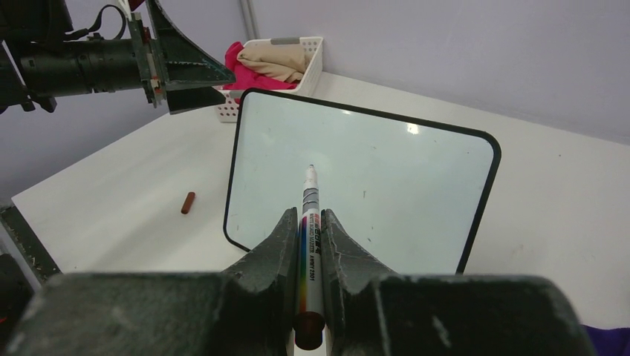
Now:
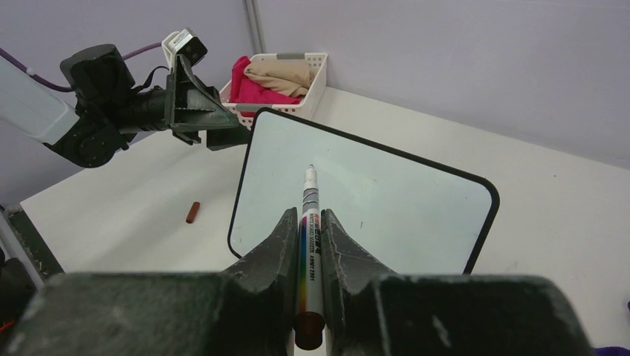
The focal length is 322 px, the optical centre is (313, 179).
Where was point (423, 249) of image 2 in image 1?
[425, 232]
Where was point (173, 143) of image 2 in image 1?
[167, 133]
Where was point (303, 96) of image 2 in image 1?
[298, 81]
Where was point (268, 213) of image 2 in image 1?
[264, 201]
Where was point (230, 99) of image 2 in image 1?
[224, 87]
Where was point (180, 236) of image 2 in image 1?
[176, 228]
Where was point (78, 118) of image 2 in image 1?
moved
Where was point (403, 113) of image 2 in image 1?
[402, 97]
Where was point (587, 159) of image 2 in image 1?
[593, 138]
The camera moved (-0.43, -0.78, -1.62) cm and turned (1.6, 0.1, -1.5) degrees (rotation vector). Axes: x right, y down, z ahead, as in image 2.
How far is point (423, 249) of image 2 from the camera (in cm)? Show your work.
In image 1: (425, 232)
Lens distortion: small
Without the rotation = (425, 232) rotated by (-1.6, -0.1, 1.5) degrees = (423, 244)
Shift in y = 244 - 249 = -5 px, too small to triangulate
Depth by eye ≈ 29.4 cm
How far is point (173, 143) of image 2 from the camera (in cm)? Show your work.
In image 1: (167, 133)
Lens distortion: small
Without the rotation = (167, 133) rotated by (-1.6, -0.1, 1.5) degrees = (168, 138)
Shift in x = 168 - 173 = -5 px, too small to triangulate
Depth by eye ≈ 73.1 cm
